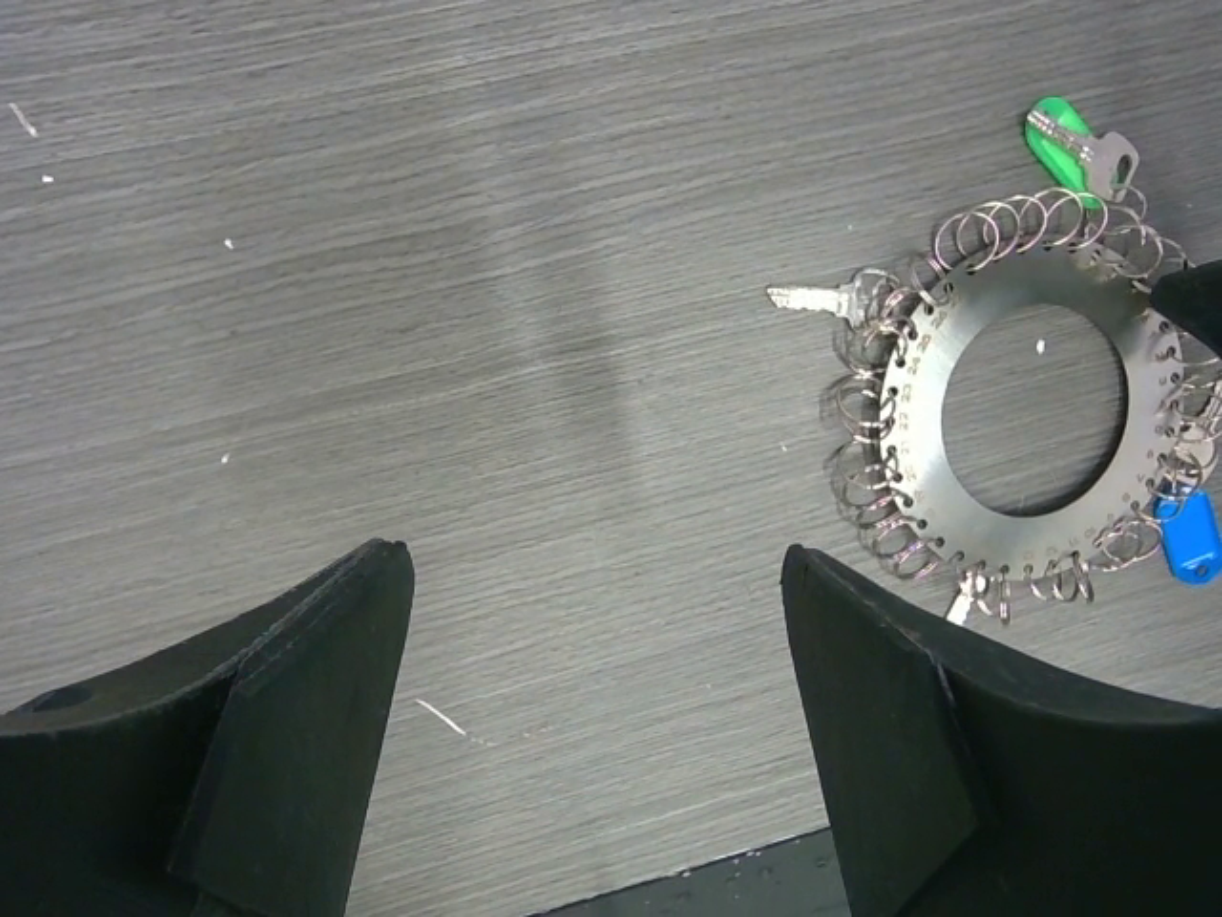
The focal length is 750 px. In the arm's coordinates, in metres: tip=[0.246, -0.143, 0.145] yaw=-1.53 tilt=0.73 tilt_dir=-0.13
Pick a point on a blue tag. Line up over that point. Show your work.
Blue tag: pixel (1190, 530)
Spot straight below the gripper: (545, 455)
Error right in the picture ≈ 0.277 m
Error up in the picture ≈ -0.038 m
Picture right, in the arm's axes = (cos(yaw), sin(yaw)) = (cos(-1.53), sin(-1.53)) = (0.041, -0.999)
Picture up, in the arm's axes = (-sin(yaw), cos(yaw)) = (0.999, 0.041)
Move = error right * picture right + error up * picture up = 0.277 * (0.041, -0.999) + (-0.038) * (0.999, 0.041) = (-0.027, -0.278) m
New position = tip + move = (0.246, -0.143) + (-0.027, -0.278) = (0.219, -0.421) m
Distance to move = sqrt((-0.027)^2 + (-0.278)^2) = 0.279 m
Already lined up (within 0.02 m)? 0.279 >= 0.02, so no
